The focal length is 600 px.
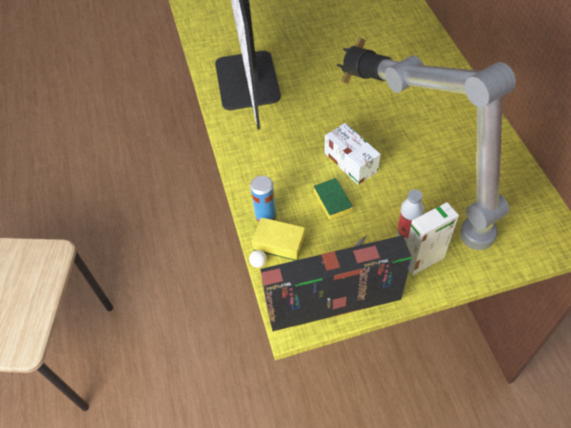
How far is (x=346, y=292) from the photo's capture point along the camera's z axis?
1.241 metres

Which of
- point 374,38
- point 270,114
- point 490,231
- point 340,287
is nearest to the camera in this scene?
point 340,287

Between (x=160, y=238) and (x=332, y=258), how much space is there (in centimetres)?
143.2

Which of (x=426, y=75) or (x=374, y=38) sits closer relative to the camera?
(x=426, y=75)

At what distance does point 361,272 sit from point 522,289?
83.9 cm

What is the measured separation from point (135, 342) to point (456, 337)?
1181 millimetres

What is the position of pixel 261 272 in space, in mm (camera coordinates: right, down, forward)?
(-47, 114, 1181)

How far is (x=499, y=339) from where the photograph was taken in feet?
6.742

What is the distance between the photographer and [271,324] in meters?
1.283

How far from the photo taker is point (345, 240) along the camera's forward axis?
4.710 feet

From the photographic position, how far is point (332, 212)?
57.20 inches

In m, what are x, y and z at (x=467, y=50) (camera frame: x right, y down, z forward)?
(0.526, -0.473, 1.736)

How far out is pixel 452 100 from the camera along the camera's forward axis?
167.5 centimetres

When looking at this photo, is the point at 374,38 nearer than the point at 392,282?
No

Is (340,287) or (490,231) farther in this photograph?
(490,231)

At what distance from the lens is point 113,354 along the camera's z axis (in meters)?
2.211

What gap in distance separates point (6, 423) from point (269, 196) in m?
1.400

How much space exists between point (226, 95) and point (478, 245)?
0.809 meters

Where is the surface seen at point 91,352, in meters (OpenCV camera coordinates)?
(-0.718, 0.512, 2.220)

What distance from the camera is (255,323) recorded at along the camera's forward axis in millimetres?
2253

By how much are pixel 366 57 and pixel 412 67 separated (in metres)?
0.163

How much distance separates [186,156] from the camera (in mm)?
2728

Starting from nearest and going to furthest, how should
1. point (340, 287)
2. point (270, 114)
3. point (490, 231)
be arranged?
point (340, 287), point (490, 231), point (270, 114)
